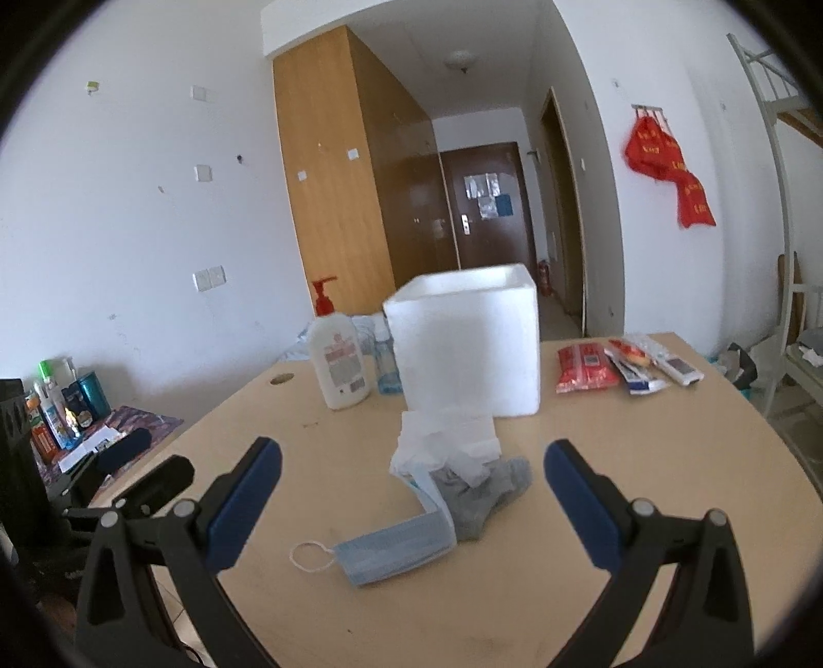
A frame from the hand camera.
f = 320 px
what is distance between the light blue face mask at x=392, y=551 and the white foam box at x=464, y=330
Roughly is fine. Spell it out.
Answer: Two hundred thirty-four millimetres
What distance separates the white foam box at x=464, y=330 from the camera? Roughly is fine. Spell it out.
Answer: Three hundred forty-three millimetres
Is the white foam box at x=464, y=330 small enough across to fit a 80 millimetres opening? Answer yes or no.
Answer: No
